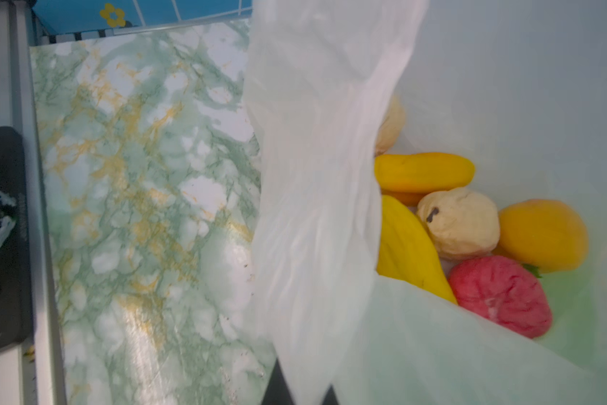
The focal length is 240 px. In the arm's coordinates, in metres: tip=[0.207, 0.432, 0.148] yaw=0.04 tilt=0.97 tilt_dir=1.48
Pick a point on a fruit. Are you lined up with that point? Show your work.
Fruit: at (456, 225)
Going straight down, the gripper lands at: (264, 348)
Error right in the picture ≈ 0.161 m
Error up in the picture ≈ 0.091 m
Picture right, in the arm's axes = (cos(yaw), sin(yaw)) = (cos(0.04), sin(0.04)) = (0.999, 0.040)
Picture up, in the arm's axes = (-sin(yaw), cos(yaw)) = (-0.040, 0.999)
Move = error right * picture right + error up * picture up = 0.161 * (0.999, 0.040) + 0.091 * (-0.040, 0.999) = (0.157, 0.097) m
Target = tip + move = (0.207, 0.432) + (0.157, 0.097) = (0.364, 0.529) m
Length of the move = sqrt(0.157^2 + 0.097^2) = 0.185 m
Lined up (within 0.02 m)? 0.185 >= 0.02, so no
